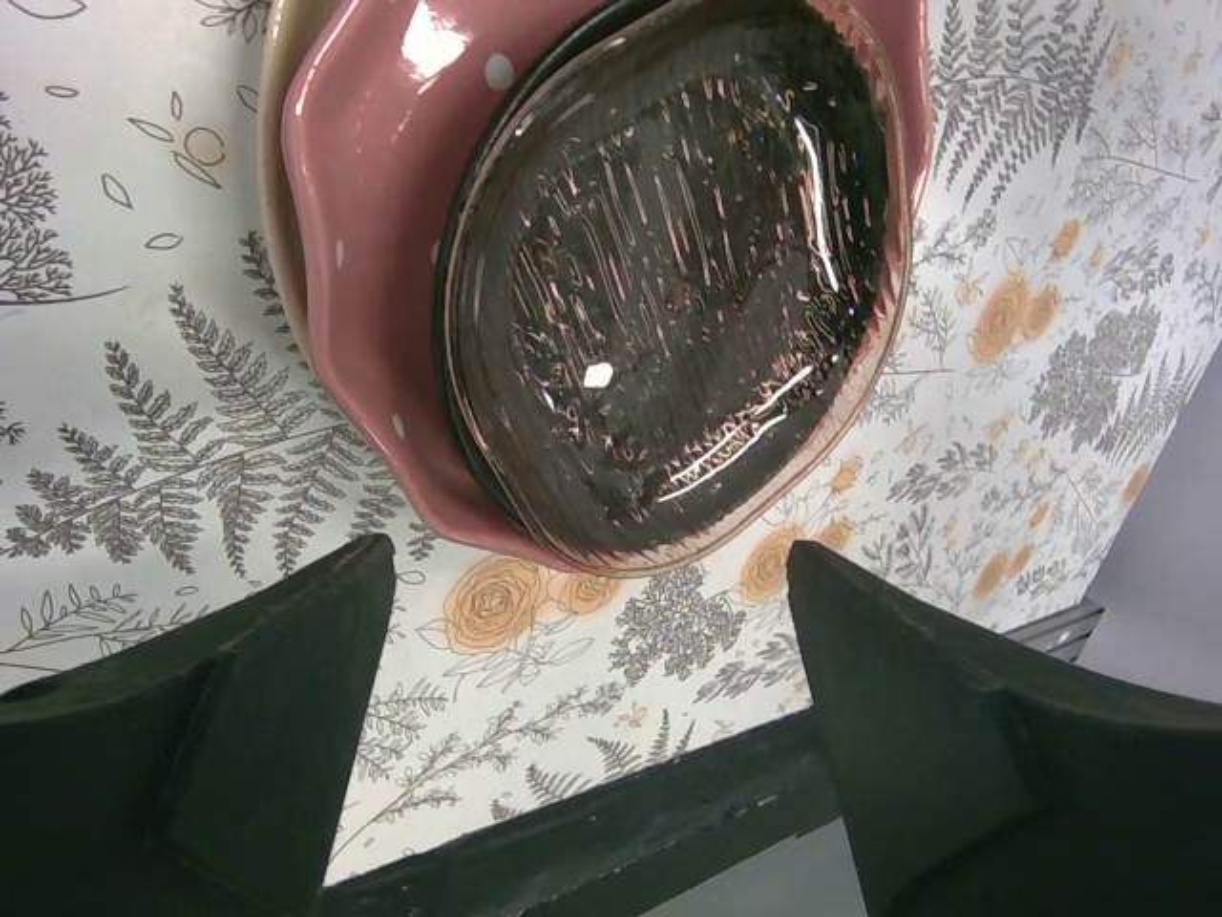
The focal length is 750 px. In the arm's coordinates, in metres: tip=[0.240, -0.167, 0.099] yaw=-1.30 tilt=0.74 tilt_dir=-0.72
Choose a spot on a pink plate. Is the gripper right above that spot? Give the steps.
Pink plate: at (396, 94)
Spot straight below the gripper: (480, 470)
Gap right in the picture ≈ -0.004 m
Gap up in the picture ≈ 0.081 m
Picture right, in the arm's axes = (cos(yaw), sin(yaw)) = (cos(-1.30), sin(-1.30)) = (0.267, -0.964)
Picture up, in the arm's axes = (-sin(yaw), cos(yaw)) = (0.964, 0.267)
Move = gap right × picture right + gap up × picture up = -0.004 × (0.267, -0.964) + 0.081 × (0.964, 0.267) = (0.077, 0.025) m
New position = tip + move = (0.240, -0.167) + (0.077, 0.025) = (0.317, -0.142) m
Length of the move = √(0.077² + 0.025²) = 0.081 m
Lined up (within 0.02 m)? 0.081 ≥ 0.02, so no
